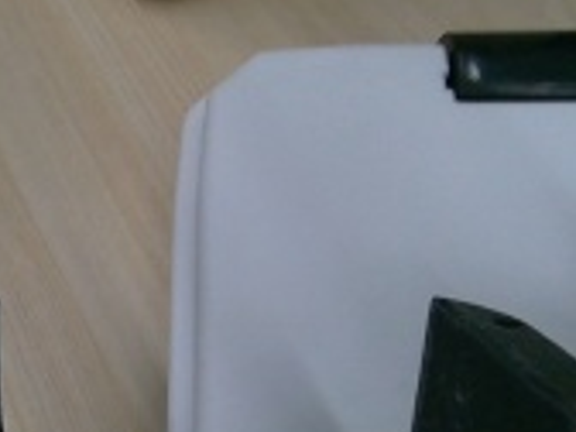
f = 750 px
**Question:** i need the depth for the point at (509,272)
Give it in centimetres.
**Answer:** 14.7 cm

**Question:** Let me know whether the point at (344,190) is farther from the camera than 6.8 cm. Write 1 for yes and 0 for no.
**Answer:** 1

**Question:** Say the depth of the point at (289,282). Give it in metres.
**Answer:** 0.141 m

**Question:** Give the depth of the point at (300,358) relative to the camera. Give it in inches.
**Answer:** 5.3 in

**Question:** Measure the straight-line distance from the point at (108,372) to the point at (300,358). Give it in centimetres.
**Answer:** 4.7 cm

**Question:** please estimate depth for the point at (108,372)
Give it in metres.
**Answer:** 0.156 m

